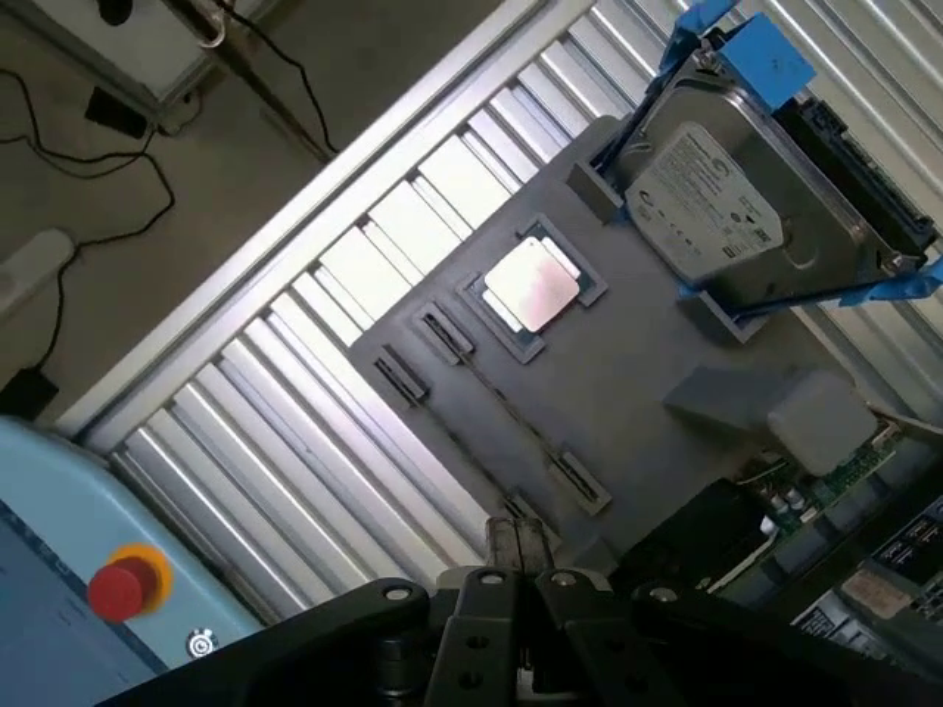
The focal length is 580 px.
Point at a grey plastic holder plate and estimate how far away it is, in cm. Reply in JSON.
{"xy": [600, 371], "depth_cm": 33.1}
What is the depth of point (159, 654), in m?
0.307
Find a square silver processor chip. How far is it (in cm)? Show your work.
Location: (528, 280)
Endpoints: (505, 256), (560, 311)
Apparent size = √((560 − 505)² + (311 − 256)²) = 78 px
Real size ≈ 4.3 cm
Distance = focal length × real size / apparent size = 580 × 4.3 / 78 = 32.0 cm
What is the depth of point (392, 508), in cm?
34.5
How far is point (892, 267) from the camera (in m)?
0.187
